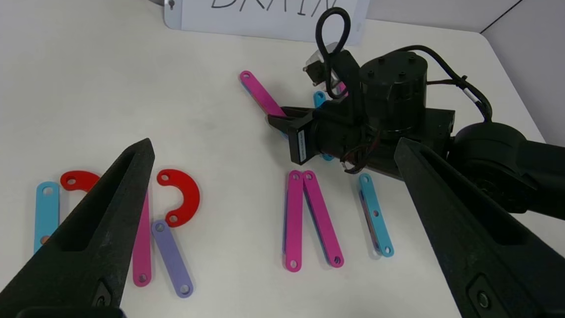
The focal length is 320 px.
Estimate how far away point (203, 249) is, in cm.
36.0
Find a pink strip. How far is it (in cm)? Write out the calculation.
Pixel: (296, 183)
Endpoints: (292, 271), (295, 170)
Size in the image = √((295 - 292)² + (271 - 170)²) = 101 px
Physical size ≈ 12.8 cm
Distance from the camera = focal length × physical size / size in the image = 320 × 12.8 / 101 = 40.6 cm
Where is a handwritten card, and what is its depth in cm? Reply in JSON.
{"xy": [261, 11], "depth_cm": 49.9}
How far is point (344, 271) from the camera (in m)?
0.404
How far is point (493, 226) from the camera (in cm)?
8.3
